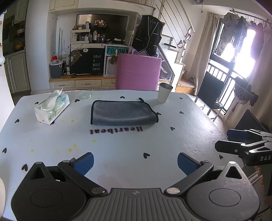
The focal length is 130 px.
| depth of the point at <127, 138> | 498 millimeters |
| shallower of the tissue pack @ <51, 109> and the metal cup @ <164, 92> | The tissue pack |
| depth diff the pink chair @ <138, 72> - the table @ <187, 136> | 1409 millimeters |
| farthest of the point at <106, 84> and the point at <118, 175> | The point at <106, 84> |
